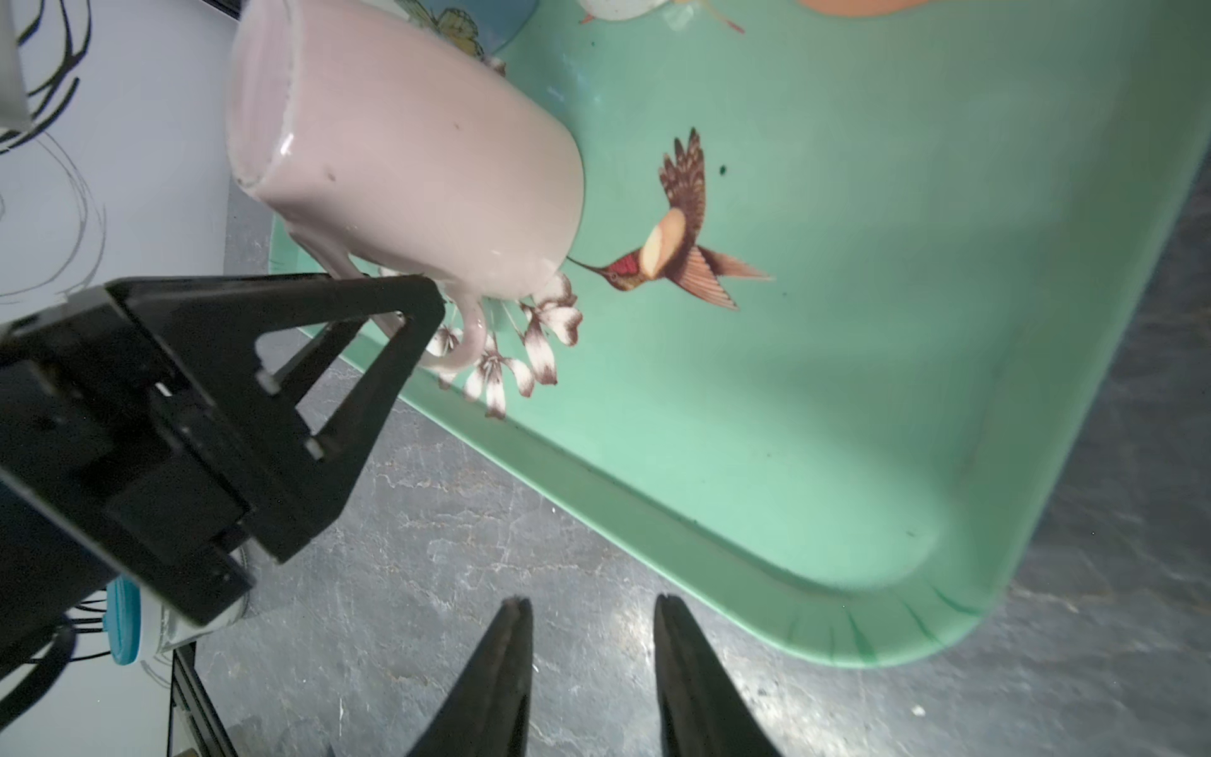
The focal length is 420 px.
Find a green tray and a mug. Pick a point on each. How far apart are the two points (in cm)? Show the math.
Green tray: at (817, 445), depth: about 13.1 cm
Mug: at (410, 166), depth: about 13.4 cm
Gap in the image plane: about 15.1 cm
Depth gap = 13.4 - 13.1 = 0.3 cm
Distance = sqrt(gap in the image plane^2 + depth gap^2) = sqrt(15.1^2 + 0.3^2) = 15.1 cm
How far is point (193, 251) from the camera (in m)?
0.473
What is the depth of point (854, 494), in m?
0.126
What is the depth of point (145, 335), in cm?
9.3
